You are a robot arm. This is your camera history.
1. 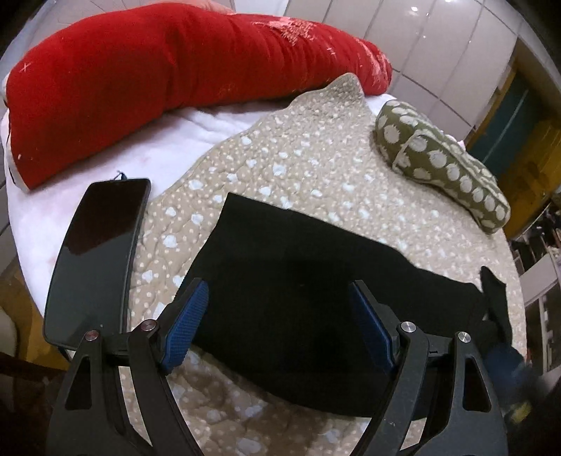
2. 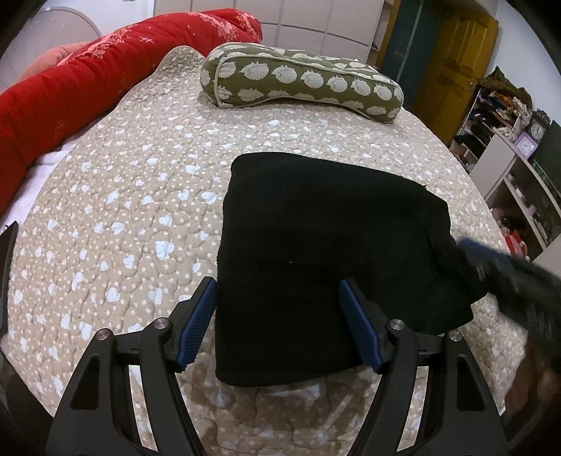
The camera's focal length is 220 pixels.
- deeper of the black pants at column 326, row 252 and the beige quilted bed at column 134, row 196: The beige quilted bed.
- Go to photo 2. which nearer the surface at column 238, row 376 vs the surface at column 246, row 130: The surface at column 238, row 376.
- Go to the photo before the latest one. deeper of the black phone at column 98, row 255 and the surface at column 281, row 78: The surface at column 281, row 78.
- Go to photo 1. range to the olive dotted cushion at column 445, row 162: 28 cm.
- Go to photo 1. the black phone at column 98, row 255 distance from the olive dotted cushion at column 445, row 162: 48 cm.
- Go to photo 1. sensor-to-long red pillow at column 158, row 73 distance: 16 cm.
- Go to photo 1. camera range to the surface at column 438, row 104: 129 cm.
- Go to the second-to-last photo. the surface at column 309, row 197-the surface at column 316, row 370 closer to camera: The surface at column 316, row 370.
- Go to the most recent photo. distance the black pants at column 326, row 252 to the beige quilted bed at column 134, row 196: 18 cm.
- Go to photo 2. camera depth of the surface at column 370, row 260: 13 cm.
